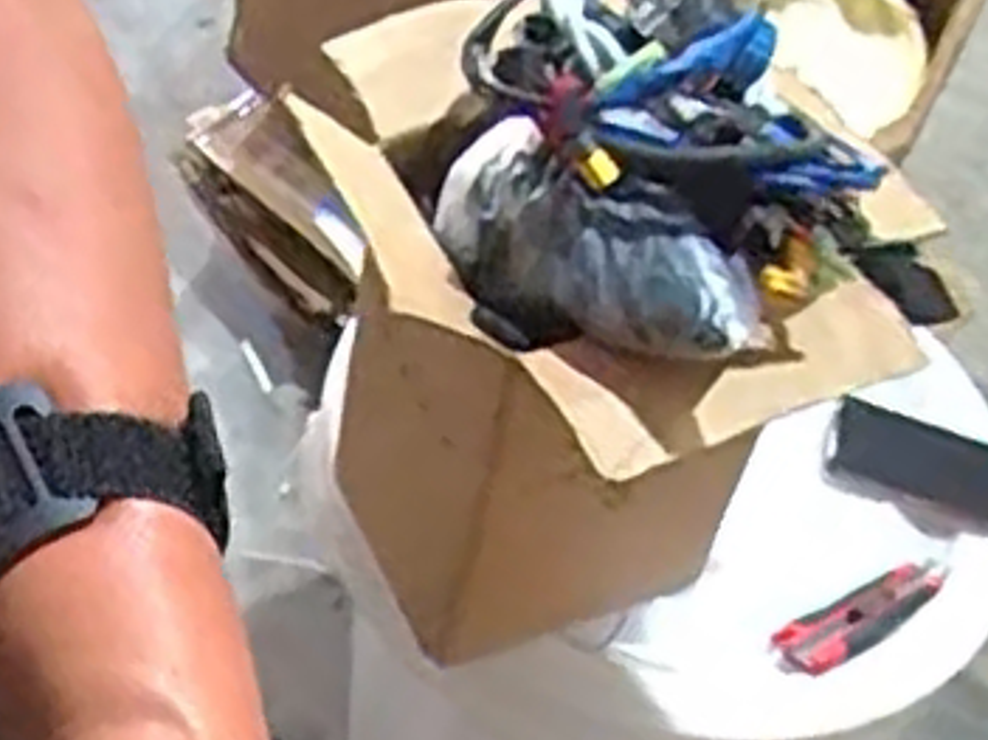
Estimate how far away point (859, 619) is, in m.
0.989
